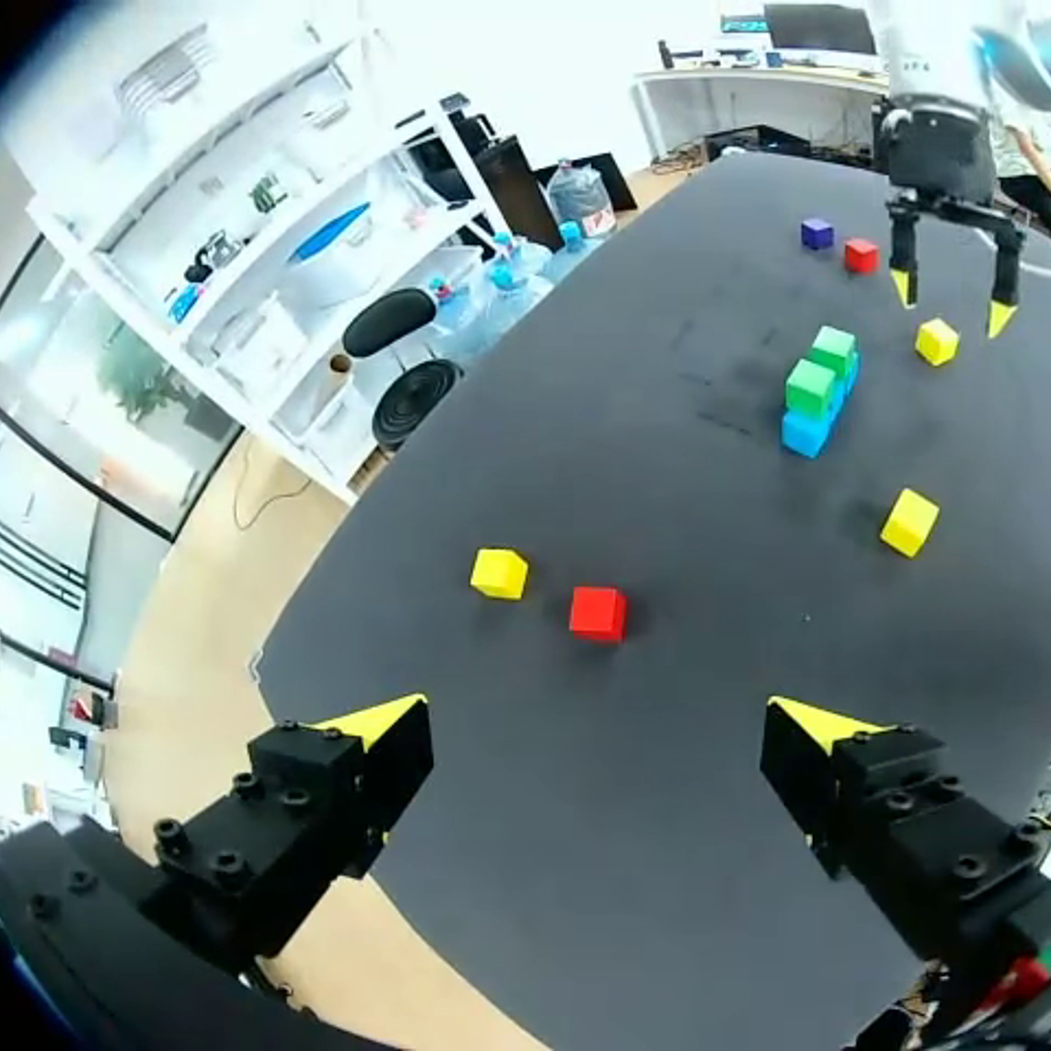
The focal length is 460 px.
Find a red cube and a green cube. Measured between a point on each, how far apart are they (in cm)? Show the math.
Red cube: at (601, 607), depth ≈ 30.5 cm
Green cube: at (809, 382), depth ≈ 29.5 cm
Gap across the image ≈ 21.9 cm
Depth gap = 30.5 - 29.5 = 1.0 cm
Distance = √(gap across the image² + depth gap²) = √(21.9² + 1.0²) = 21.9 cm
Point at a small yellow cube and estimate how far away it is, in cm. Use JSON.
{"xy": [936, 344], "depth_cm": 31.3}
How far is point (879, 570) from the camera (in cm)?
28.1
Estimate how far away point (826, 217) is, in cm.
47.1
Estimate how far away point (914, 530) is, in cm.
25.5
